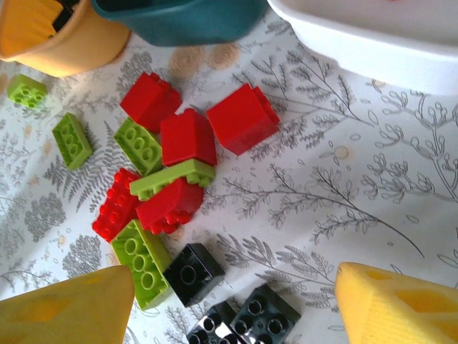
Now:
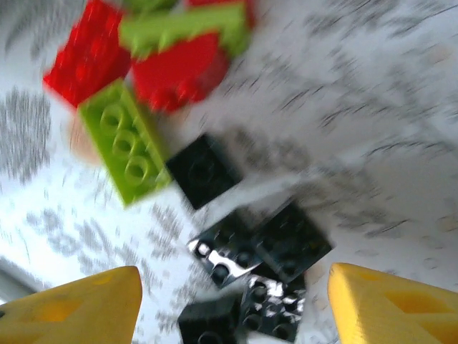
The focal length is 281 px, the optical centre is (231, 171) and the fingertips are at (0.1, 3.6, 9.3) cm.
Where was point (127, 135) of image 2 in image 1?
[140, 255]
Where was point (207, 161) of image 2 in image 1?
[192, 264]
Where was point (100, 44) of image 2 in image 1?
[122, 198]
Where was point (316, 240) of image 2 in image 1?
[285, 314]
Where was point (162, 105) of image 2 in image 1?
[159, 231]
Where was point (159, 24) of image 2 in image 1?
[150, 179]
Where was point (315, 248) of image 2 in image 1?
[285, 322]
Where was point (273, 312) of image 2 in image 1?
out of view
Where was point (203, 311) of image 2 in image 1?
out of view
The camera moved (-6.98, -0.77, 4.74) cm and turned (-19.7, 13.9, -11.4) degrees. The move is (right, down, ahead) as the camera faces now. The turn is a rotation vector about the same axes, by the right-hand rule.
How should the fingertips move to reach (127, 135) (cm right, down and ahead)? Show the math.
Same point in image 1: (140, 255)
Lens distortion: small
Corrected for the turn = (140, 255) rotated by (19.7, -13.9, 11.4) degrees = (54, 132)
Parallax in x = 54 − 127 = -73 px
Pixels from centre = 54 − 231 = -177 px
Depth = (focal length × move right − pixels from centre × move ahead) / parallax = (281 × (-6.98) − (-177) × 4.74) / (-73) = (-1961.38 − (-838.98)) / (-73) = -1122.4 / (-73) = 15.4 cm
Right of the camera = (x − centre x) × depth / focal length = (127 − 231) × 15.4 / 281 = -5.7 cm
Down from the camera = (y − centre y) × depth / focal length = (135 − 171) × 15.4 / 281 = -2.0 cm
From the fingertips = (right, down, depth) − fingertips = (-5.7, -2.0, 15.4) − (0.1, 3.6, 9.3) = (-5.8, -5.6, 6.1) cm
Would the fingertips close on that exact spot? no
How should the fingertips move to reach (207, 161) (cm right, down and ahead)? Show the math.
Same point in image 1: (192, 264)
Lens distortion: small
Corrected for the turn = (192, 264) rotated by (19.7, -13.9, 11.4) degrees = (113, 151)
Parallax in x = 113 − 207 = -94 px
Pixels from centre = 113 − 231 = -118 px
Depth = (focal length × move right − pixels from centre × move ahead) / parallax = (281 × (-6.98) − (-118) × 4.74) / (-94) = (-1961.38 − (-559.32)) / (-94) = -1402.06 / (-94) = 14.9 cm
Right of the camera = (x − centre x) × depth / focal length = (207 − 231) × 14.9 / 281 = -1.3 cm
Down from the camera = (y − centre y) × depth / focal length = (161 − 171) × 14.9 / 281 = -0.5 cm
From the fingertips = (right, down, depth) − fingertips = (-1.3, -0.5, 14.9) − (0.1, 3.6, 9.3) = (-1.4, -4.1, 5.6) cm
Would the fingertips close on that exact spot? no
